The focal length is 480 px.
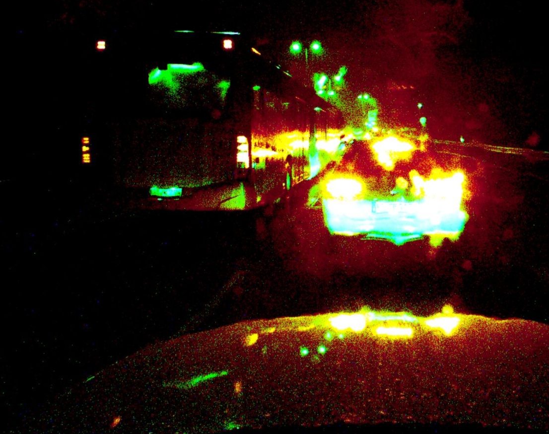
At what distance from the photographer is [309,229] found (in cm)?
778

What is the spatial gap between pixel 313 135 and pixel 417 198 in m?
9.37

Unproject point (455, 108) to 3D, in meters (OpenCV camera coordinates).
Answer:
(22.69, -13.19, 57.31)

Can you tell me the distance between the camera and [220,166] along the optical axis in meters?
7.39

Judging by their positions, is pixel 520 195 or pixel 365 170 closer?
pixel 365 170

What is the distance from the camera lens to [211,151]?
290 inches

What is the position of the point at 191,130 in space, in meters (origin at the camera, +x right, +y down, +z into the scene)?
(-1.21, -1.25, 7.36)

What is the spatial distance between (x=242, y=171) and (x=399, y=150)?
8.59 feet

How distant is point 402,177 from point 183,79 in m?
3.70

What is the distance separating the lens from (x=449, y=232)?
17.6 feet

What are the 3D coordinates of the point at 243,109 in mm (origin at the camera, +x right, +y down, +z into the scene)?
(-469, -1552, 7207)

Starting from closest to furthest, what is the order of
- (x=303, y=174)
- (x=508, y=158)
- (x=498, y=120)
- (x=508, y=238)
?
(x=508, y=238), (x=303, y=174), (x=508, y=158), (x=498, y=120)

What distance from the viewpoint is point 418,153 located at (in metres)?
5.43

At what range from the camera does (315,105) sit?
1495 centimetres

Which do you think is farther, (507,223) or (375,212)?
(507,223)

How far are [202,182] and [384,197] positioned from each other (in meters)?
3.06

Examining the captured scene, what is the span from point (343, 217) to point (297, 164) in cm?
604

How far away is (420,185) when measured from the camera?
5322 mm

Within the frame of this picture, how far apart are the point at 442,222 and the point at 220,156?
3492 millimetres

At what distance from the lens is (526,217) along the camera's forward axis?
788cm

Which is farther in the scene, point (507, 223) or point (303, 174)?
point (303, 174)

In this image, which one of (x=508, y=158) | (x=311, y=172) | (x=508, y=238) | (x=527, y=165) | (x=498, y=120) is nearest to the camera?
(x=508, y=238)

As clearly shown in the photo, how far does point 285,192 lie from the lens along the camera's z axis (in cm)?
1036
